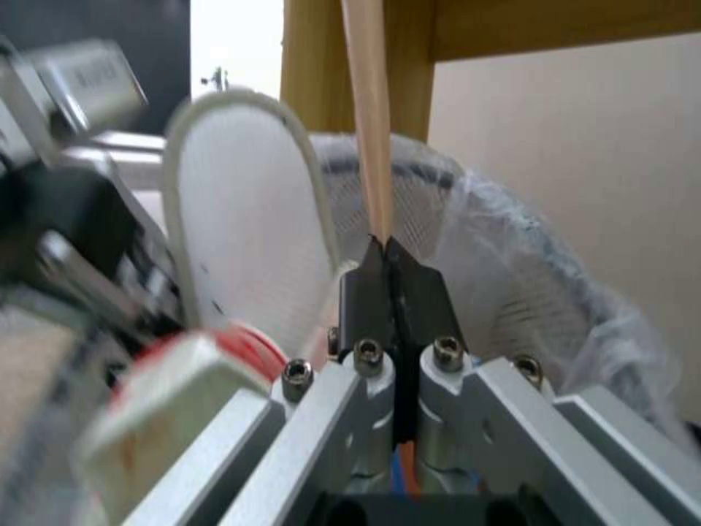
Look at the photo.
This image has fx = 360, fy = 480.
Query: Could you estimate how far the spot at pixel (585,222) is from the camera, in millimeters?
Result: 787mm
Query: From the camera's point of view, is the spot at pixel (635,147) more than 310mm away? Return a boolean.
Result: true
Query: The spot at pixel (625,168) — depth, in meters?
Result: 0.730m
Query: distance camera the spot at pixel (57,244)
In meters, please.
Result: 0.156m
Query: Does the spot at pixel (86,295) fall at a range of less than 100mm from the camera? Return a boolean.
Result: false
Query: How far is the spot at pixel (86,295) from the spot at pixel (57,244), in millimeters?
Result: 22mm
